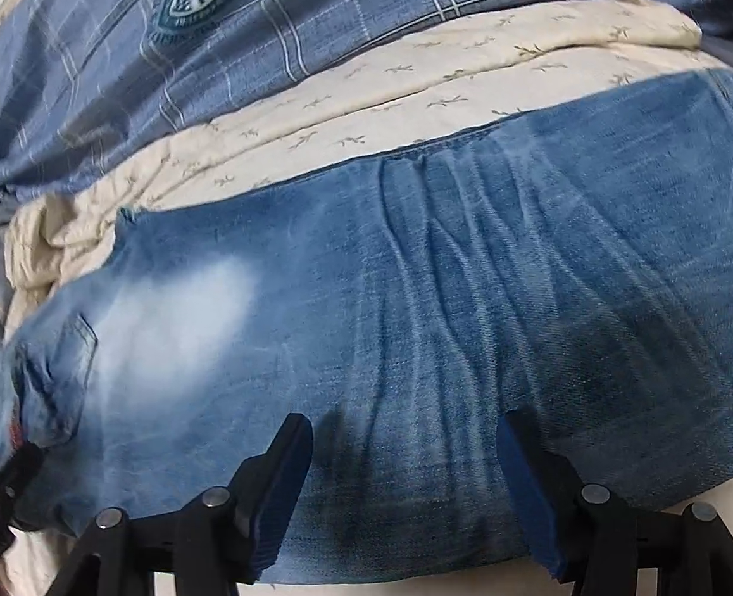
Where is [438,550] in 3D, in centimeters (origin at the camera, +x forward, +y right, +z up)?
(9.4, 1.9, -7.3)

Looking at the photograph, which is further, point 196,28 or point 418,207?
point 196,28

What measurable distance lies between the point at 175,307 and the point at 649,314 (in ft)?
0.747

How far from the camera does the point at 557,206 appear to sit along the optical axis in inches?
5.21

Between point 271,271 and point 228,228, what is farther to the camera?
point 228,228

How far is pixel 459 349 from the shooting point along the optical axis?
0.413ft

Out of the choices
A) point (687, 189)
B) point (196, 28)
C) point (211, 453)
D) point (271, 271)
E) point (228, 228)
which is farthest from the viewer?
point (196, 28)

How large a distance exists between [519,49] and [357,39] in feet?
0.530

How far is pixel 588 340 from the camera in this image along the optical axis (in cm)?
10.7

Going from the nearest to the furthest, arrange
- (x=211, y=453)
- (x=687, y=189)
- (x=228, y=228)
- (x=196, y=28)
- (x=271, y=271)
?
(x=687, y=189), (x=211, y=453), (x=271, y=271), (x=228, y=228), (x=196, y=28)

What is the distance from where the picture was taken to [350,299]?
0.154 meters

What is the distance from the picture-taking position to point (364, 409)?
0.425 feet

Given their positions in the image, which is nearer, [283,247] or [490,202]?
[490,202]

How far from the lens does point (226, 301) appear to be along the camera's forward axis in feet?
0.626

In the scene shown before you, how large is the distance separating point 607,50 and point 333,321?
0.262 meters

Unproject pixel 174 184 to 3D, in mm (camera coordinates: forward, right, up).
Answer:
(346, -195, 114)

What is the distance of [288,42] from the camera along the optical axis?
1.095 feet

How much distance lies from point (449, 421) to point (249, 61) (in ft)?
1.324

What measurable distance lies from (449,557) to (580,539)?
1.87 inches

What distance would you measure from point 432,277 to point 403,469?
0.069 metres

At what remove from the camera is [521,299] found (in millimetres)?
124

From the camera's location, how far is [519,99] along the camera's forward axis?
0.197 meters

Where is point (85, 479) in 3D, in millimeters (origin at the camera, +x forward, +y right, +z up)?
(164, -167, -101)
